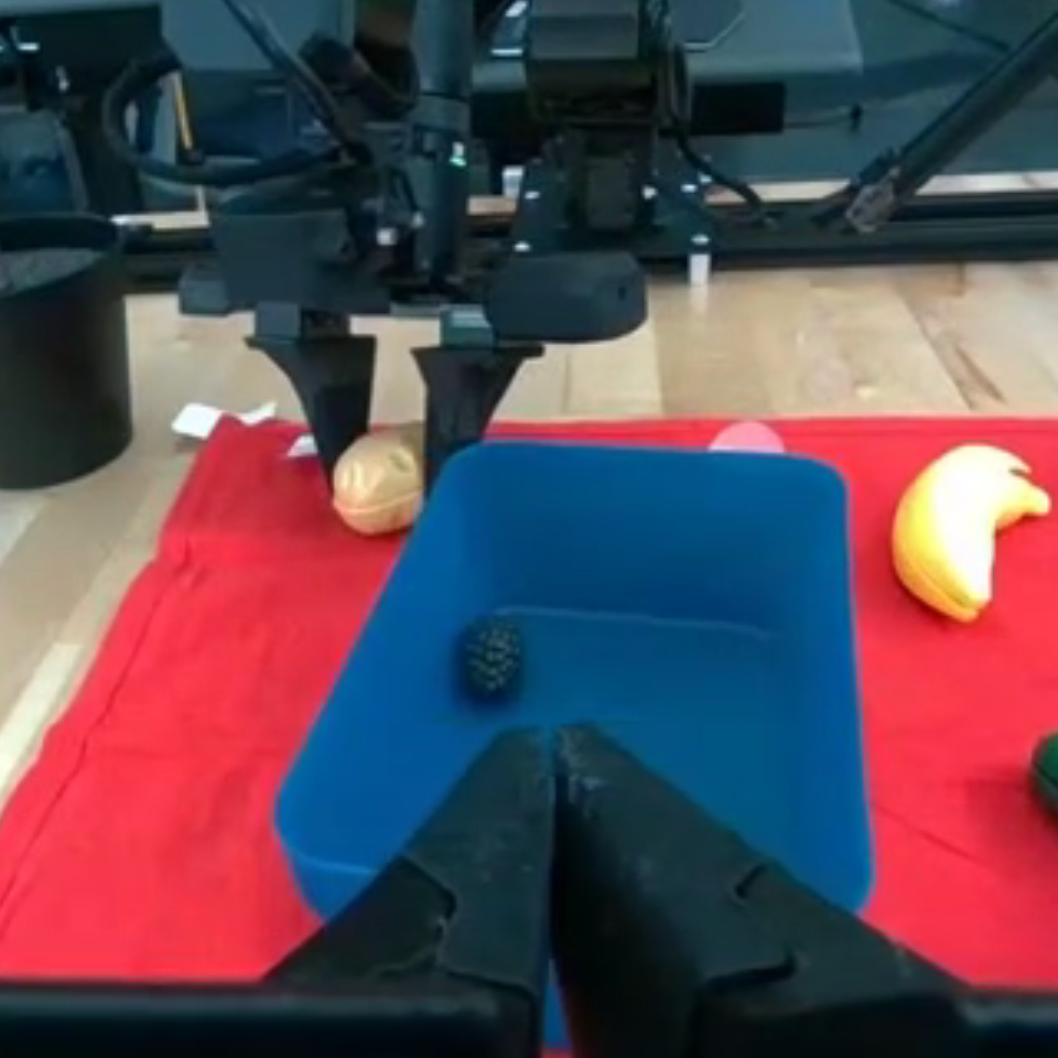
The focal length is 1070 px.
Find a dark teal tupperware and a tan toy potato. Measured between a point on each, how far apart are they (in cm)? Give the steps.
Dark teal tupperware: at (656, 659), depth: about 36.6 cm
Tan toy potato: at (371, 484), depth: about 42.5 cm
Gap across the image: about 12.1 cm
Depth gap = 42.5 - 36.6 = 5.9 cm
Total distance = sqrt(gap across the image^2 + depth gap^2) = sqrt(12.1^2 + 5.9^2) = 13.5 cm
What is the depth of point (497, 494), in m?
0.37
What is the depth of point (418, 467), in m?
0.43
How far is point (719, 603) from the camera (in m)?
0.37
